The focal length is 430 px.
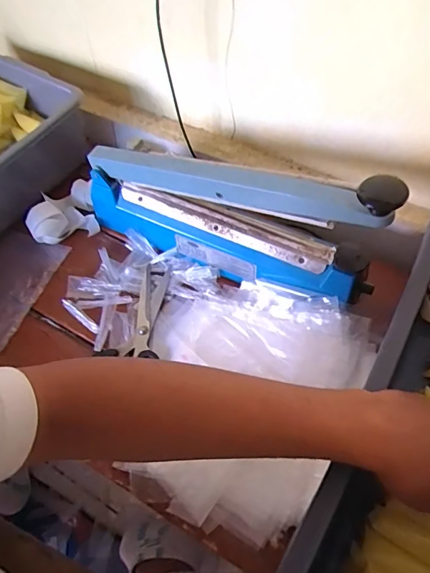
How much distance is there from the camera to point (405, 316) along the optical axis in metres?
0.40

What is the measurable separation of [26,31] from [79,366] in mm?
783

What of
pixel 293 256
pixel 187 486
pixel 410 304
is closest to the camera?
pixel 410 304

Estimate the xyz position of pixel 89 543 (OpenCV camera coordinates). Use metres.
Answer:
(-0.201, 0.413, 0.696)

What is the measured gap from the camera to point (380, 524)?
415mm

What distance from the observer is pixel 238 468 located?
474 millimetres

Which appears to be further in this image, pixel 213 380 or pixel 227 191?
pixel 227 191

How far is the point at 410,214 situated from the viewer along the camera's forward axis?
1.953 ft

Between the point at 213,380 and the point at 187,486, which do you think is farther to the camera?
the point at 187,486

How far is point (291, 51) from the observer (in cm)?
56.8

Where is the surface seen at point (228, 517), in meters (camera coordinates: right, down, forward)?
(0.015, 0.245, 0.459)

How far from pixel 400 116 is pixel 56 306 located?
51.3cm

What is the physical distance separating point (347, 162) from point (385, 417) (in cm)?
41.4

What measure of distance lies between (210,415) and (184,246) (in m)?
0.33

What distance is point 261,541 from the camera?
446 mm

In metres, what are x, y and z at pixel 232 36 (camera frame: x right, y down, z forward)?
(0.023, -0.327, 0.569)

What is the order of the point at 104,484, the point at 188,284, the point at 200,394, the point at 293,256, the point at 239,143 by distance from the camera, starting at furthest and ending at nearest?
the point at 104,484 → the point at 239,143 → the point at 188,284 → the point at 293,256 → the point at 200,394

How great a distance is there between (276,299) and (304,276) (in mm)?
51

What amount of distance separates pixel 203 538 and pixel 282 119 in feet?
1.79

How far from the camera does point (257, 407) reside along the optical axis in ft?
1.04

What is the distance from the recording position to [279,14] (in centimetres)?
53.6

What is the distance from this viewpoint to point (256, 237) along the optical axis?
1.823ft

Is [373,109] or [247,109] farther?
[247,109]
